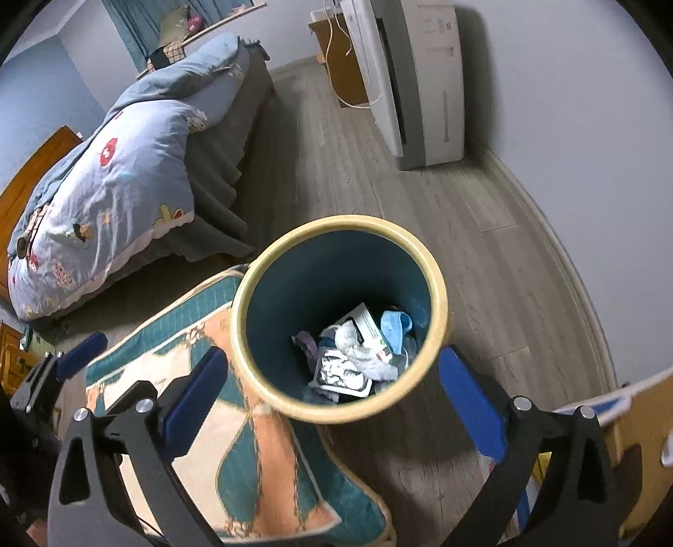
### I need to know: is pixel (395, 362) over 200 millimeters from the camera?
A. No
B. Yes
B

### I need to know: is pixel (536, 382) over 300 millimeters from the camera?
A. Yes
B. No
A

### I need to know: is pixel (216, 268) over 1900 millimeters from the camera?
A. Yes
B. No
B

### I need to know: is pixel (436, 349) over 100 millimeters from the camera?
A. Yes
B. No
A

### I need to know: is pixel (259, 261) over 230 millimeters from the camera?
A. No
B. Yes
B

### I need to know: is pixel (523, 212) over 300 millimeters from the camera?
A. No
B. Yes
B

